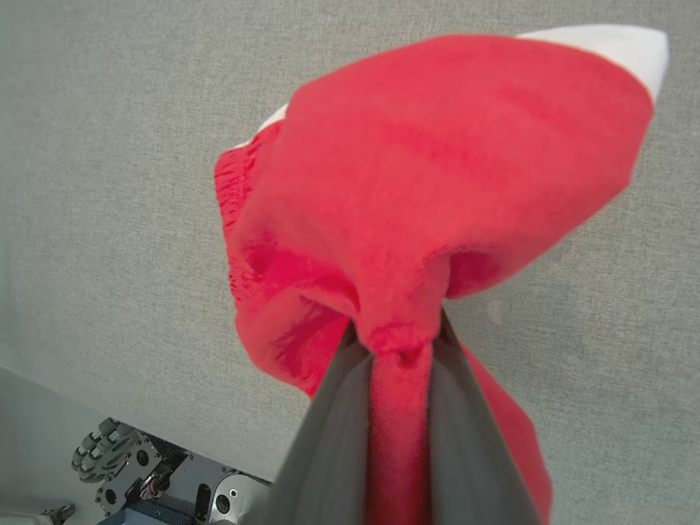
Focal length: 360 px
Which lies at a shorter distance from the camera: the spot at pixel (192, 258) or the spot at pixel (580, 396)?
The spot at pixel (580, 396)
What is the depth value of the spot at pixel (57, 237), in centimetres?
~30.5 cm
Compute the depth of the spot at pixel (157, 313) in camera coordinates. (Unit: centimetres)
~27.3 cm
